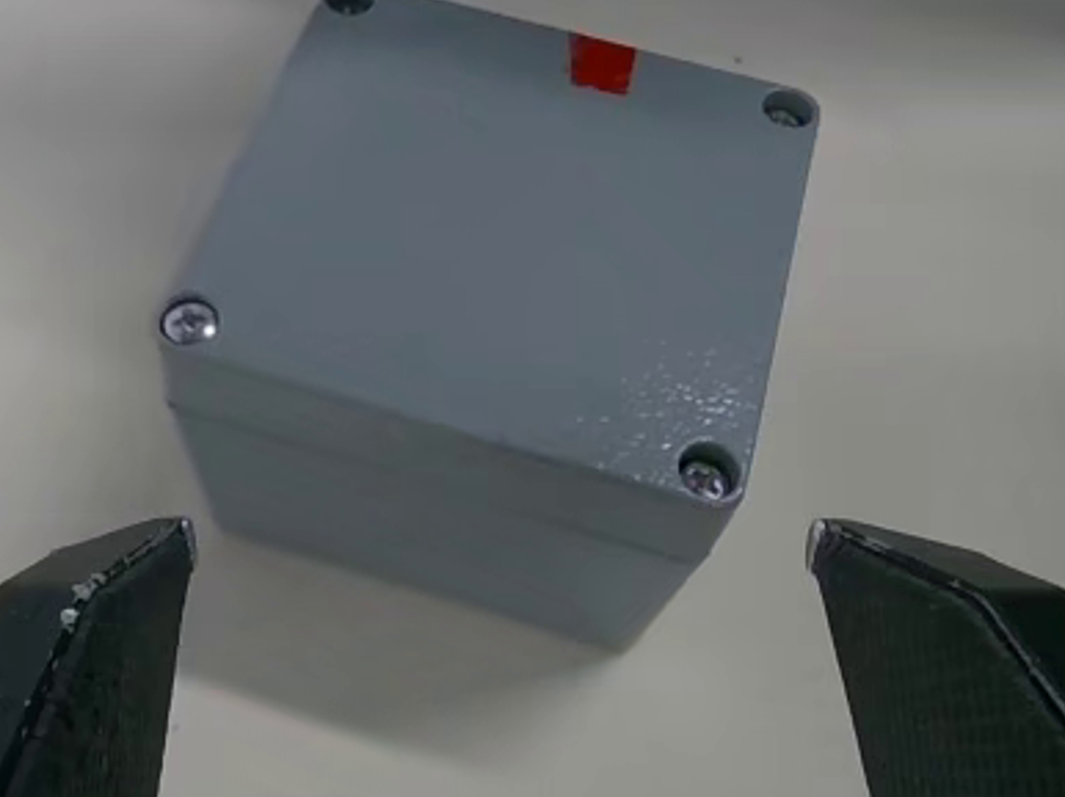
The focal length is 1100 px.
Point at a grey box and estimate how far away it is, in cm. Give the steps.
Pixel: (486, 304)
Endpoints: (197, 240), (766, 384)
Span in pixels = √((766 - 197)² + (384 - 240)²) = 587 px
Physical span ≈ 7.6 cm
Distance = focal length · physical span / span in pixels = 1100 · 7.6 / 587 = 14.2 cm
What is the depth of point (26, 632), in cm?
6.9
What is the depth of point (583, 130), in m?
0.157
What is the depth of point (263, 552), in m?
0.184
